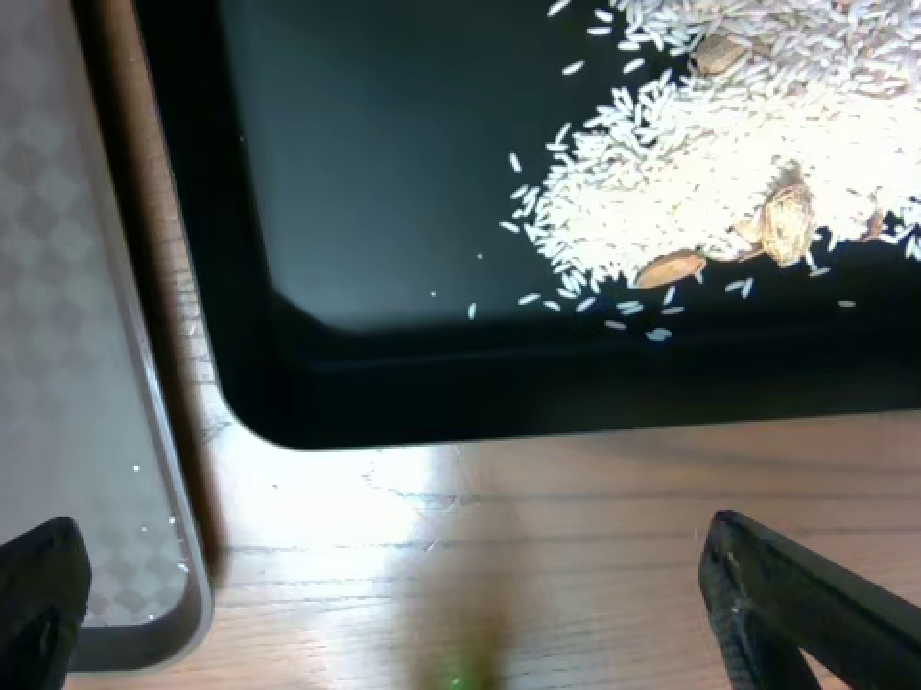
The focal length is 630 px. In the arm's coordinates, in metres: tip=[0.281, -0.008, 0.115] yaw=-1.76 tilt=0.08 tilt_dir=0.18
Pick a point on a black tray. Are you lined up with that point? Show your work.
Black tray: pixel (352, 106)
Where the gripper would land: (393, 314)
Offset right in the image ~ -0.014 m
Offset up in the image ~ 0.067 m
Image right, in the arm's axes = (cos(yaw), sin(yaw)) = (cos(-1.76), sin(-1.76)) = (-0.188, -0.982)
Image up, in the arm's axes = (-sin(yaw), cos(yaw)) = (0.982, -0.188)
Move = offset right * image right + offset up * image up = -0.014 * (-0.188, -0.982) + 0.067 * (0.982, -0.188) = (0.068, 0.001) m
Goal = tip + move = (0.281, -0.008) + (0.068, 0.001) = (0.349, -0.007) m
Length of the move = sqrt(0.068**2 + 0.001**2) = 0.068 m
Lined up (within 0.02 m)? 0.068 >= 0.02, so no
